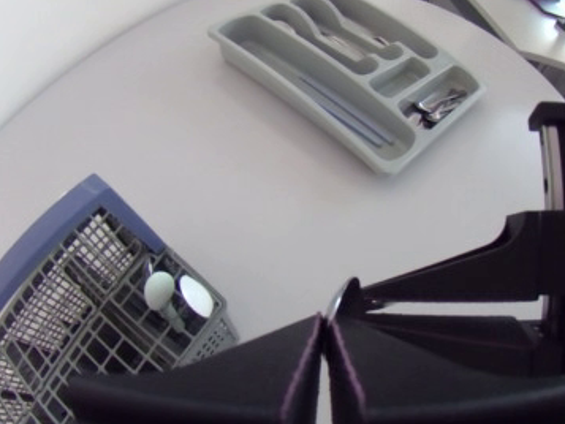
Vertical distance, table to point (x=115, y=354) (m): 0.119
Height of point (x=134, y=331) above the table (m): 0.119
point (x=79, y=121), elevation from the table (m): 0.000
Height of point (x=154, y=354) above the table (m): 0.119
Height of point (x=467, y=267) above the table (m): 0.244
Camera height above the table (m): 0.348
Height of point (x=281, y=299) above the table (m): 0.000
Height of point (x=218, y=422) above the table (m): 0.303
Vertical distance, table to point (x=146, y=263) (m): 0.125
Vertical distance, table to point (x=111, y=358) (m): 0.117
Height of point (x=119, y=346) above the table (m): 0.118
